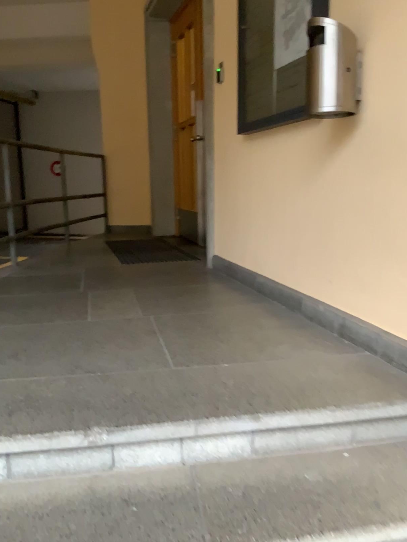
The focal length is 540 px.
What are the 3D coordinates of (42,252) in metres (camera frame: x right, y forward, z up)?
(-1.41, 4.71, 0.16)

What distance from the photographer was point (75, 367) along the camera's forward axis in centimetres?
185

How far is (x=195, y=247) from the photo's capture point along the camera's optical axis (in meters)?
4.98

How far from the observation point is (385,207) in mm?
1848

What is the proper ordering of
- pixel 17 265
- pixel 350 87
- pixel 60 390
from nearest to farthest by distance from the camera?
1. pixel 60 390
2. pixel 350 87
3. pixel 17 265

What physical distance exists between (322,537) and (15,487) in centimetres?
77

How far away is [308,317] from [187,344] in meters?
0.62

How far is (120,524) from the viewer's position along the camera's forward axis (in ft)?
4.01

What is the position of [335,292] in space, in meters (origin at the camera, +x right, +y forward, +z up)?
(0.55, 2.24, -0.09)

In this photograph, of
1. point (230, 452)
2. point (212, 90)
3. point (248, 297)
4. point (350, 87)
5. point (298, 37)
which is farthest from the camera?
point (212, 90)

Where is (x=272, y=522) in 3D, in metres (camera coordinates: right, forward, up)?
(0.16, 1.23, -0.58)

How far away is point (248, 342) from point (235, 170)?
1.70 meters

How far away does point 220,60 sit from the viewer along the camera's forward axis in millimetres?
3538

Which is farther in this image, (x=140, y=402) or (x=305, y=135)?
(x=305, y=135)

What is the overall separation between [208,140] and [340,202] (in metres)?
1.79

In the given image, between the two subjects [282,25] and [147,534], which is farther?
[282,25]

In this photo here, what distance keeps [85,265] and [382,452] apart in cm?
292

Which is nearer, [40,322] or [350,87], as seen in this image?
[350,87]

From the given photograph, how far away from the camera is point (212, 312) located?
2582 mm

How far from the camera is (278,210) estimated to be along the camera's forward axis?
2.79 metres

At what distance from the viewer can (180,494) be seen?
1.33 m

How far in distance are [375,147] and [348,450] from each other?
1.04m

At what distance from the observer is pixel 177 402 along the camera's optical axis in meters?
1.56
